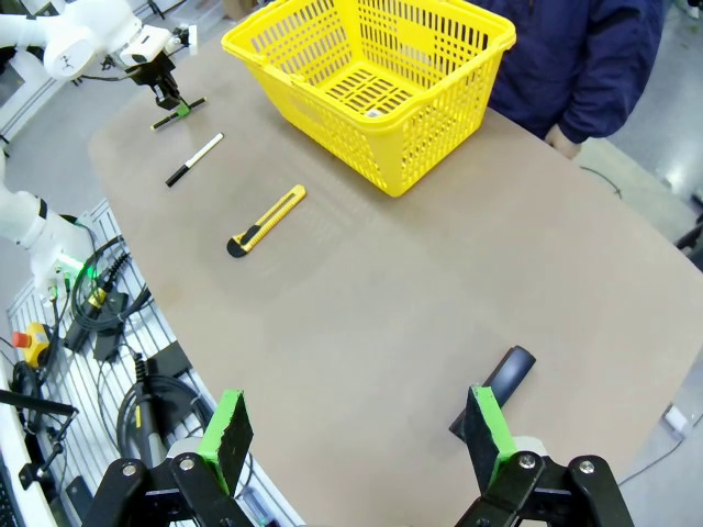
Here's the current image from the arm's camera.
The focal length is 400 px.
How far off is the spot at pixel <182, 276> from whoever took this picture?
57.2 cm.
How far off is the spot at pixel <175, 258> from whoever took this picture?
58.9 cm.
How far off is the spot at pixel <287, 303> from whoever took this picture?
51.9 cm.
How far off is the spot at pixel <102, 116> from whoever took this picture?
242.2 cm.
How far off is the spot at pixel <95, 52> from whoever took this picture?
48.9 cm.
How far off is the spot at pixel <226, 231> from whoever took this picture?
58.7 cm.
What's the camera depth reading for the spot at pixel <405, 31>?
53.9 cm.
